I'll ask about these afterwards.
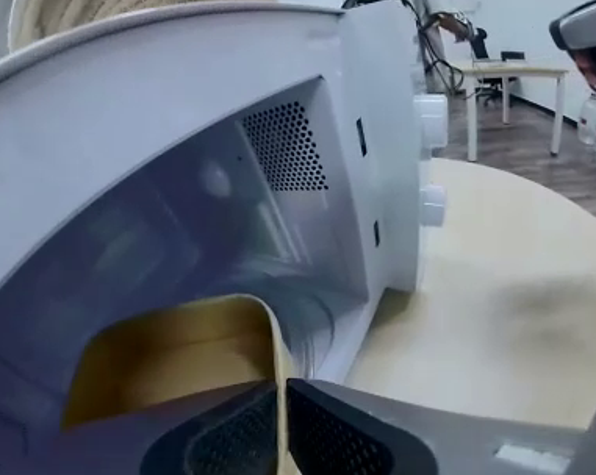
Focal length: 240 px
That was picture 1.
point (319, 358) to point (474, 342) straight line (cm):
15
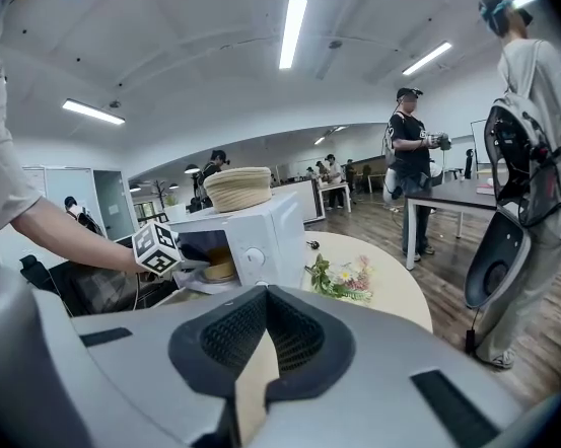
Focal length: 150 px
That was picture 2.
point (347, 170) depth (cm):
524
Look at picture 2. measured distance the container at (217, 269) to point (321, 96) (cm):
408
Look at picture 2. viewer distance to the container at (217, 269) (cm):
42
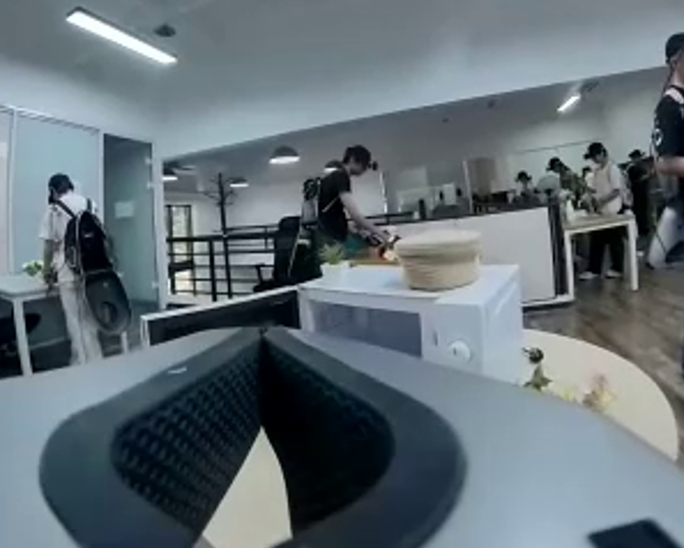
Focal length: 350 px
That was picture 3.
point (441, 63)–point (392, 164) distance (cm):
225
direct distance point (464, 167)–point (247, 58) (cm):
353
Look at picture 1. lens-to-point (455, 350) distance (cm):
19
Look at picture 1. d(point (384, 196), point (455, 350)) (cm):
16
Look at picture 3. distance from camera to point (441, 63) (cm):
317
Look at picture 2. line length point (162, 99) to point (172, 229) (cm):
438
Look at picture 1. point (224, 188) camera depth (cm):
21
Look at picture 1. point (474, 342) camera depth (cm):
19
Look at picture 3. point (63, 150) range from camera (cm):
287
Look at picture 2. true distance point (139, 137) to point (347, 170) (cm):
660
